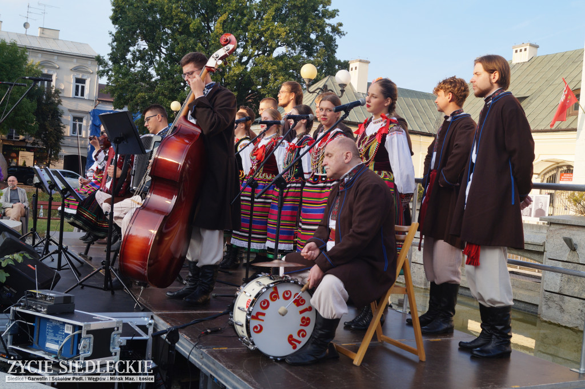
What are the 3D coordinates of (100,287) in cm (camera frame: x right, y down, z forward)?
(-179, 87, 491)

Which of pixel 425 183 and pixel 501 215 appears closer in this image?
pixel 501 215

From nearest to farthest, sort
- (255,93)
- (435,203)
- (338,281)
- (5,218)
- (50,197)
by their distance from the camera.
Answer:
(338,281)
(435,203)
(50,197)
(5,218)
(255,93)

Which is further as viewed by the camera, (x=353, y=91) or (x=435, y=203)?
(x=353, y=91)

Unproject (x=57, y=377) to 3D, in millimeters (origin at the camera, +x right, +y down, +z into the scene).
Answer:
(-1358, 1056, 3041)

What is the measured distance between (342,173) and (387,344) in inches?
52.9

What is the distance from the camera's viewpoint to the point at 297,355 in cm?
325

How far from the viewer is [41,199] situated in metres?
22.4

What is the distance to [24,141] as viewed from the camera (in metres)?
39.6

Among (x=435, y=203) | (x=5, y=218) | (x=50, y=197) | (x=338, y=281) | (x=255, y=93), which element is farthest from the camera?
(x=255, y=93)

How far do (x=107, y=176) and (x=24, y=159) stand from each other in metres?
38.5

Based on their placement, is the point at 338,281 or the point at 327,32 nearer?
the point at 338,281

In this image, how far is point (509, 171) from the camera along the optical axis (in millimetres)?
3572

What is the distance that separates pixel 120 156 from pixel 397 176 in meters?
3.28

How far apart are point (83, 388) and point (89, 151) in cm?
987

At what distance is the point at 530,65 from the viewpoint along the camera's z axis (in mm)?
29438

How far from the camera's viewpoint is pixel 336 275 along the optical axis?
321 cm

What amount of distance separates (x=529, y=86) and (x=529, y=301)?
2270 centimetres

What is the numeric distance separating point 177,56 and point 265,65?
4.71 metres

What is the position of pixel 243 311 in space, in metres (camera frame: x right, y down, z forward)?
(-0.30, 0.70, 3.18)

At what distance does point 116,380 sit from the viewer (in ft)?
10.5

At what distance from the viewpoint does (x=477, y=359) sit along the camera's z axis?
12.0ft

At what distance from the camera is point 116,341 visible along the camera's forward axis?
10.8 feet
